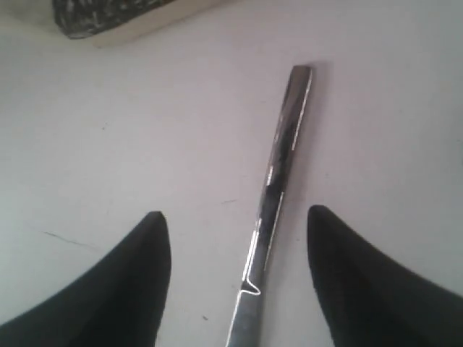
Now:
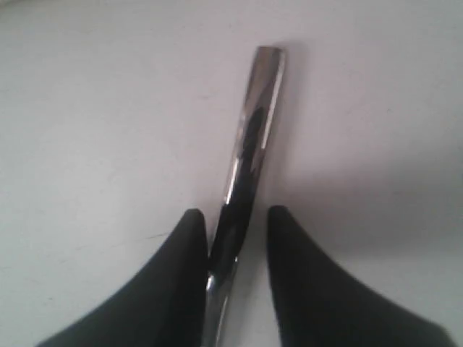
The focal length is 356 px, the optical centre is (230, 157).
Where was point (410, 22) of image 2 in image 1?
[414, 61]
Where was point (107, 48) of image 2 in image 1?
[194, 83]
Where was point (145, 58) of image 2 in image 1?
[220, 90]
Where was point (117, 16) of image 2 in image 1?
[201, 61]
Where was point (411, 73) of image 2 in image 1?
[415, 99]
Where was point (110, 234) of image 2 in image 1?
[192, 213]
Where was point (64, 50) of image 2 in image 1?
[165, 85]
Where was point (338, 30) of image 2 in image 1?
[359, 69]
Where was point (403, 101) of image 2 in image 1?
[409, 120]
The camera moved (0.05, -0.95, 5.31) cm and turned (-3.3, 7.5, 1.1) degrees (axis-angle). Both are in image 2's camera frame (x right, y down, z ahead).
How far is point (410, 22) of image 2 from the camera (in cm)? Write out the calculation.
In image 1: (414, 61)
Lens distortion: small
With the camera's turn undone = (414, 61) rotated by (3.3, -7.5, -1.1) degrees = (359, 42)
Parallax in x = 359 - 410 = -51 px
Pixels from centre = 359 - 230 = 129 px
Depth = (focal length · move right - pixels from centre · move ahead) / parallax = (356 · 0.05 - 129 · 5.31) / (-51) = (17.8 - 684.99) / (-51) = -667.19 / (-51) = 13.1 cm
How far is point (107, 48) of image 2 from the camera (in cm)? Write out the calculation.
In image 1: (194, 83)
Lens distortion: small
With the camera's turn undone = (194, 83) rotated by (3.3, -7.5, -1.1) degrees = (143, 61)
Parallax in x = 143 - 107 = 36 px
Pixels from centre = 143 - 230 = -87 px
Depth = (focal length · move right - pixels from centre · move ahead) / parallax = (356 · 0.05 - (-87) · 5.31) / 36 = (17.8 - (-461.97)) / 36 = 479.77 / 36 = 13.3 cm
